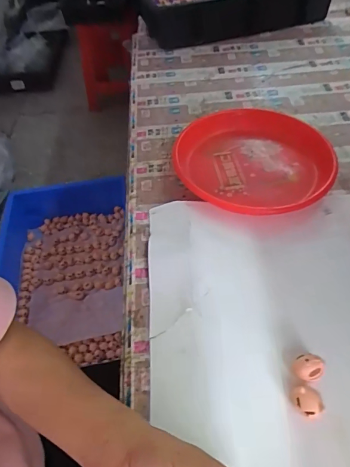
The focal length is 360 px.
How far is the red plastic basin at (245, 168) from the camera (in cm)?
55.9
